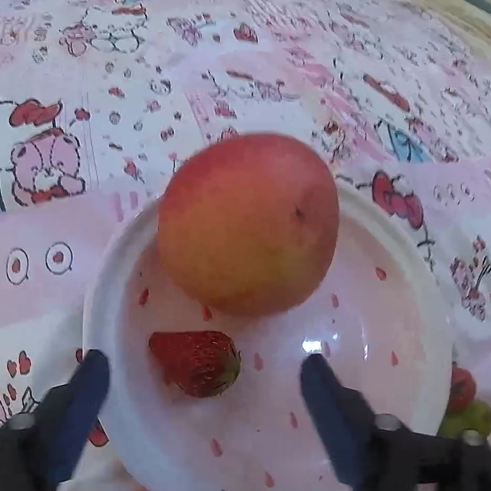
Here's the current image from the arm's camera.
Estimate the large apple's real width, not how big it looks in the image.
Answer: 7.1 cm
So how far away from us is the large apple in this picture?
Answer: 10.7 cm
Can I get the width of the small strawberry seen at 203,361?
Answer: 3.5 cm
Estimate the camera's range to the red fruit seen at 462,387.
Answer: 13.3 cm
Please estimate how far the large apple seen at 249,210 lies from the small strawberry seen at 203,361.
Answer: 6.3 cm
